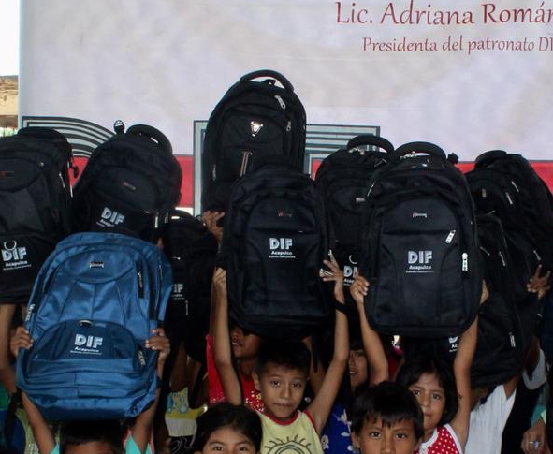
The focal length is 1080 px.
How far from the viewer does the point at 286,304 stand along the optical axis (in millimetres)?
4037

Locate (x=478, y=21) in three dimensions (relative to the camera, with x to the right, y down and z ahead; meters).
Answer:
(1.24, -1.25, 6.68)

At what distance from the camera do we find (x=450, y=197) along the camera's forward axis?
13.1 feet

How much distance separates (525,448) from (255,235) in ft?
4.36

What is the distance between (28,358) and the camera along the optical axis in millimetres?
3841

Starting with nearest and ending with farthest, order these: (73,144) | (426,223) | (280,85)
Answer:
(426,223)
(280,85)
(73,144)

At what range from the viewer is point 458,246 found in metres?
3.93

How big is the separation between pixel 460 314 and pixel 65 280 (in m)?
1.43

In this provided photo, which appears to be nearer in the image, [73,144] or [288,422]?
[288,422]

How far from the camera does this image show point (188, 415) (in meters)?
4.95

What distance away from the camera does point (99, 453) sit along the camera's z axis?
3548 mm

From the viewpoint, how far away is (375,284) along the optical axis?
397 centimetres

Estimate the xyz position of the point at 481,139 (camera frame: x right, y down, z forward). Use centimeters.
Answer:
(126, -54, 664)

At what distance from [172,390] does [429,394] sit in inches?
59.8

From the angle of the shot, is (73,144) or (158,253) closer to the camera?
(158,253)

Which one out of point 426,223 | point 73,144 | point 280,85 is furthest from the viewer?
point 73,144

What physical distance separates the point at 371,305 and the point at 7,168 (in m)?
1.45

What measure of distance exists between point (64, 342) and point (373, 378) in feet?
3.80

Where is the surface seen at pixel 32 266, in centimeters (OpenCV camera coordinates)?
(-90, 15, 404)

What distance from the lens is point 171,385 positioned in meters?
4.84

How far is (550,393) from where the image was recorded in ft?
14.3

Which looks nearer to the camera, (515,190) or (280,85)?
(515,190)

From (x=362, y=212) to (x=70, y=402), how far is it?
1.34 metres
